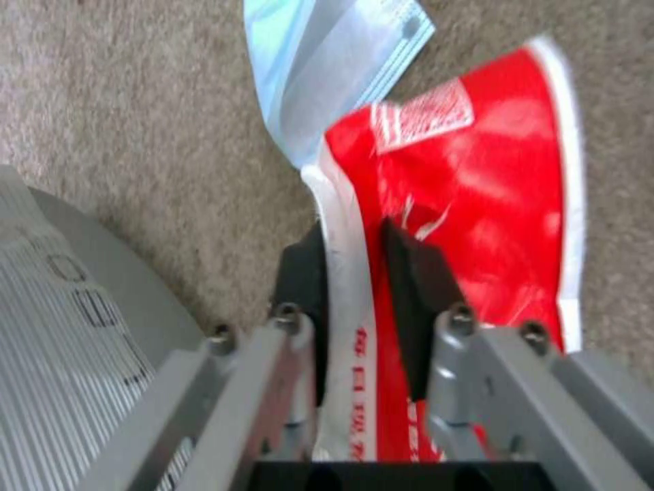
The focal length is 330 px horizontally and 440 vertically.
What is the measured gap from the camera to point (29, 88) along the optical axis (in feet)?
0.980

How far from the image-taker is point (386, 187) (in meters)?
0.124

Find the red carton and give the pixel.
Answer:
(470, 205)

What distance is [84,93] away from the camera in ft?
0.866

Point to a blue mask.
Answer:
[327, 68]

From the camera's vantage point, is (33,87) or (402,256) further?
(33,87)

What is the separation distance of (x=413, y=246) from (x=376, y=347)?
1.29 inches

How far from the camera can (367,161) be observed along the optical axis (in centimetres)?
12.2

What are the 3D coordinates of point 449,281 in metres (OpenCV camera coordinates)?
(0.034, 0.008, 0.093)

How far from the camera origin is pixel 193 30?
0.213 m

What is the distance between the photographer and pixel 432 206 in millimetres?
120

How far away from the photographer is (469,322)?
80mm

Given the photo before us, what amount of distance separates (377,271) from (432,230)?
0.023 meters

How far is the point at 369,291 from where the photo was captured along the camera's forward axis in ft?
0.394

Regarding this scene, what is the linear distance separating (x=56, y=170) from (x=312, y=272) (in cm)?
30.1

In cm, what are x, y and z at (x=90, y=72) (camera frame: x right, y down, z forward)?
(-18.7, -10.3, 25.9)

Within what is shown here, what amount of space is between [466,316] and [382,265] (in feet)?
0.149
